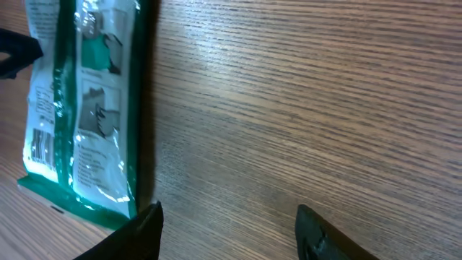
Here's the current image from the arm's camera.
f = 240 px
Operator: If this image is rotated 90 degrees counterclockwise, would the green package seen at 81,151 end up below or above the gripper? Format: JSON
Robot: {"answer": "below"}
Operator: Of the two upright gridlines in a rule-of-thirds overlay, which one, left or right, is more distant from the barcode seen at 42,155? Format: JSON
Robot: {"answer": "right"}
